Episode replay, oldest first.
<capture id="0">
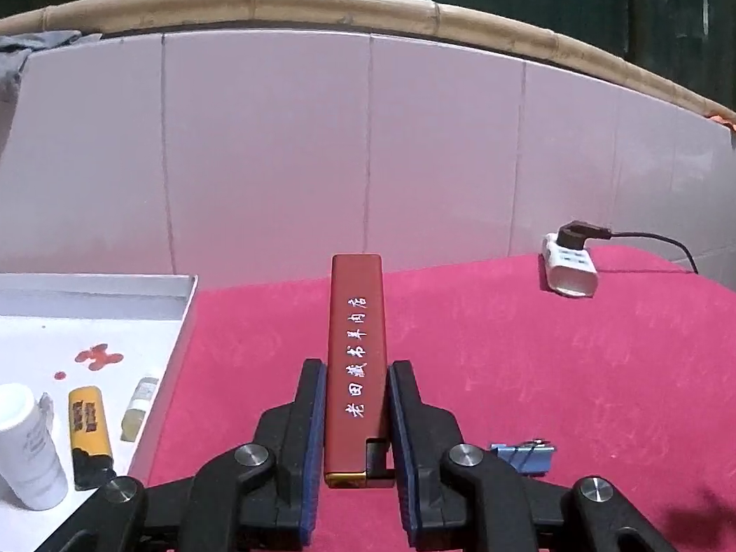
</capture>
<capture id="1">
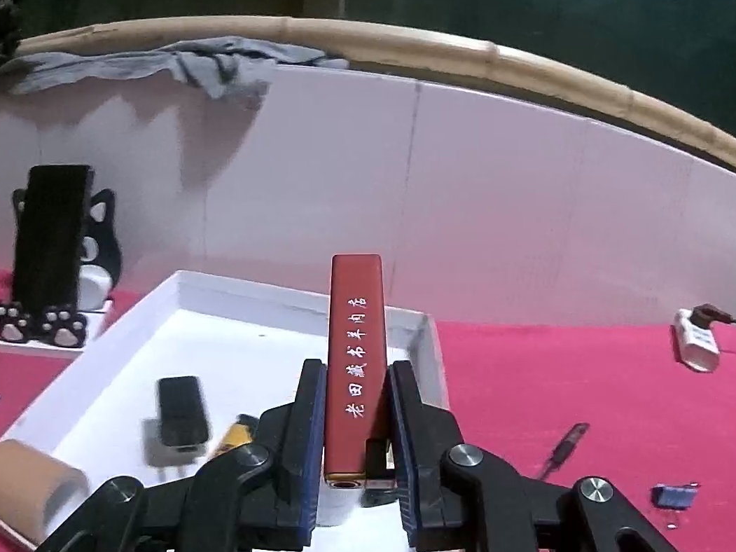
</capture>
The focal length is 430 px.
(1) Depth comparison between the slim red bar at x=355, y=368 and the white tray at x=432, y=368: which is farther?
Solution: The white tray.
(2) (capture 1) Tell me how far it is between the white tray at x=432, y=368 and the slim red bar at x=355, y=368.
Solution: Roughly 0.226 m.
